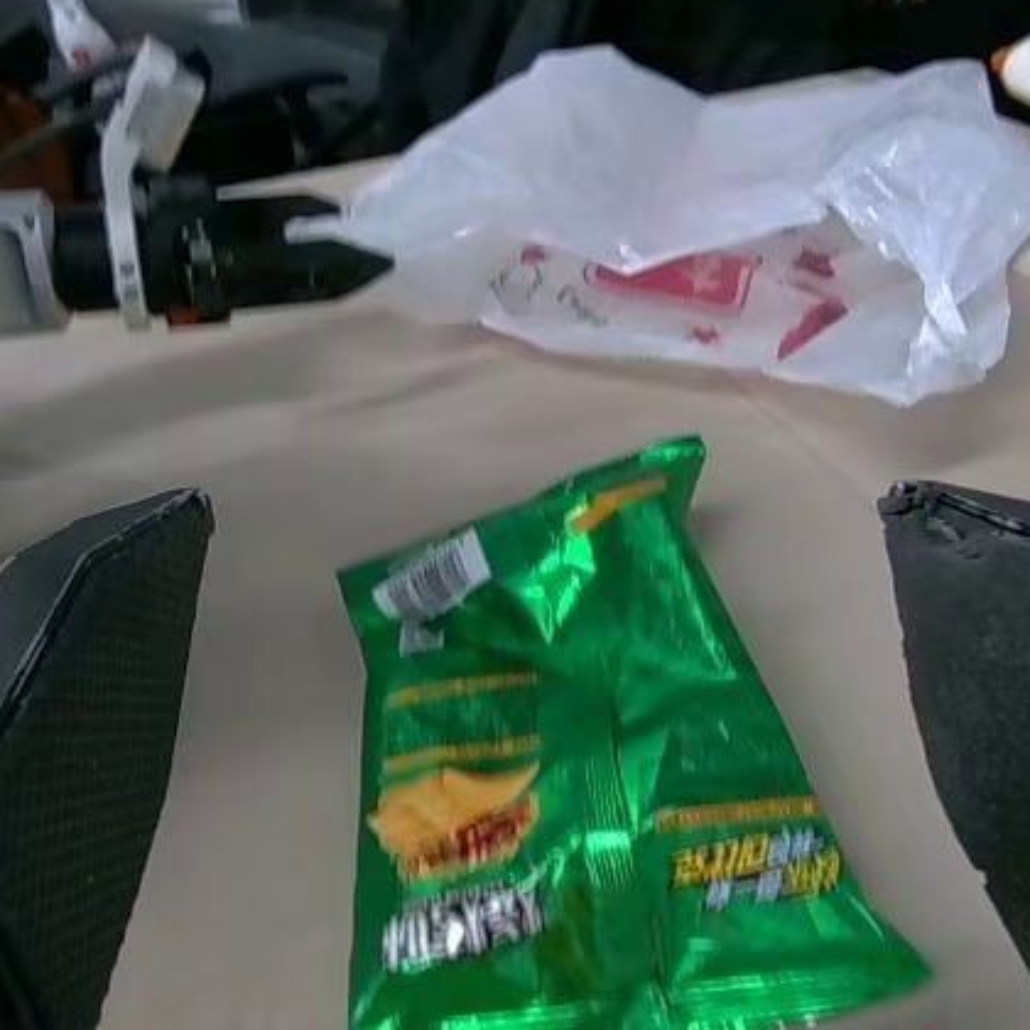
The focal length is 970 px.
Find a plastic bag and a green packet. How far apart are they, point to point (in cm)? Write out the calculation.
Plastic bag: pixel (785, 221), depth ~ 39.0 cm
Green packet: pixel (599, 844), depth ~ 23.2 cm
Offset across the image ~ 21.2 cm
Depth offset = 39.0 - 23.2 = 15.8 cm
Distance = sqrt(offset across the image**2 + depth offset**2) = sqrt(21.2**2 + 15.8**2) = 26.4 cm
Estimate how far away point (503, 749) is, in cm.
26.5
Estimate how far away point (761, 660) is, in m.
0.32
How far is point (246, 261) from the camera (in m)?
0.42
